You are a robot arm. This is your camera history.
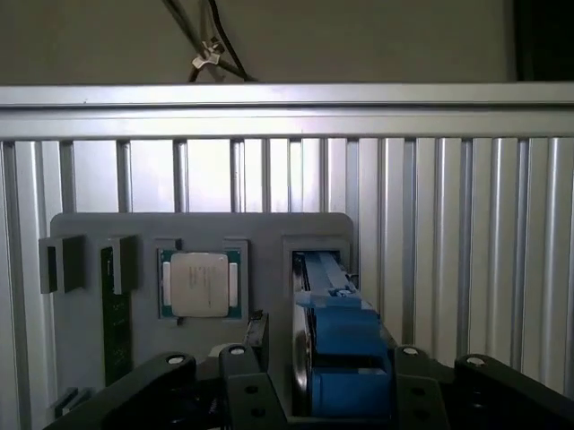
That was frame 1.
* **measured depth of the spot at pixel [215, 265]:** 22.5 centimeters
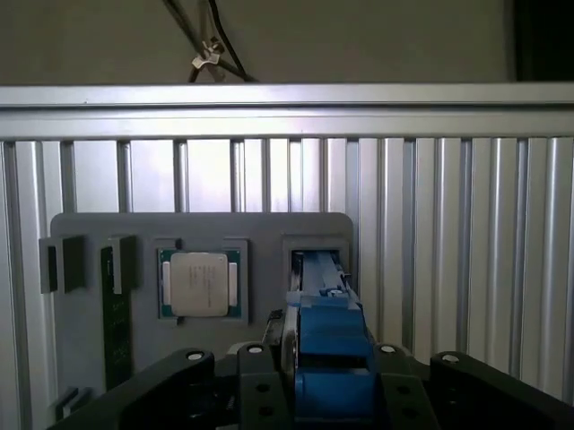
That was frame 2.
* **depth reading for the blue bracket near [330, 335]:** 10.3 centimeters
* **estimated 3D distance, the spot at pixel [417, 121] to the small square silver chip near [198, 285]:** 18.6 centimeters
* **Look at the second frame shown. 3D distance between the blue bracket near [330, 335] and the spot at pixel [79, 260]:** 19.9 centimeters
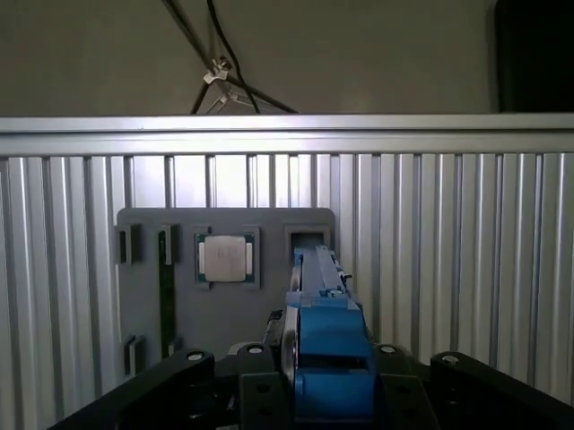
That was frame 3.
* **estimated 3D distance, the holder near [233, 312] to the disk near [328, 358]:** 25.2 centimeters
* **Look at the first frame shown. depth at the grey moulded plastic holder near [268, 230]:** 23.8 centimeters
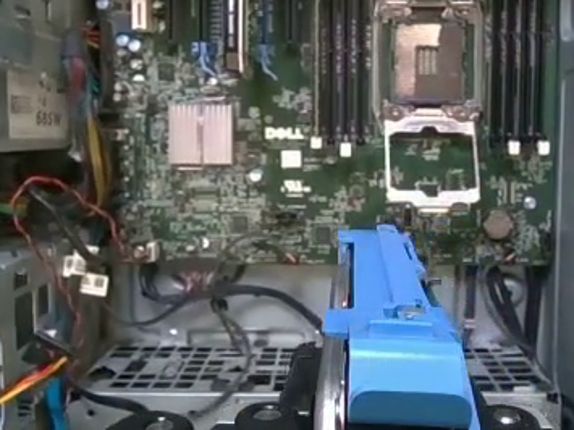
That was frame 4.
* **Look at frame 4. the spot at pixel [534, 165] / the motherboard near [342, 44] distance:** 16.1 centimeters
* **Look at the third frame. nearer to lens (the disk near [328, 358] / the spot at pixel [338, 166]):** The disk near [328, 358]
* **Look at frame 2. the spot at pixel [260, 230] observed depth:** 23.9 centimeters
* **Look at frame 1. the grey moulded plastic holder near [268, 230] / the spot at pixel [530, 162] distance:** 19.1 centimeters
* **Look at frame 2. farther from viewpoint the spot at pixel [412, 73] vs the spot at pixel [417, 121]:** The spot at pixel [412, 73]
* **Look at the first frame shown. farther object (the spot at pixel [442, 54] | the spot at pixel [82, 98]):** The spot at pixel [442, 54]
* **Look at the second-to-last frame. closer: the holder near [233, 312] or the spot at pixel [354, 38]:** The holder near [233, 312]
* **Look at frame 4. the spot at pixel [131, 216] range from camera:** 45.4 centimeters
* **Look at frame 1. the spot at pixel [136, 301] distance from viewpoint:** 24.1 centimeters
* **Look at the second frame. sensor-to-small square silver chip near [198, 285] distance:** 22.7 centimeters
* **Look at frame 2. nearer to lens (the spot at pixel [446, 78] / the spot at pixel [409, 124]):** The spot at pixel [409, 124]
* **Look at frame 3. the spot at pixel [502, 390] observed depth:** 8.5 centimeters
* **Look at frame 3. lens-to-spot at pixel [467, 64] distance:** 111.4 centimeters
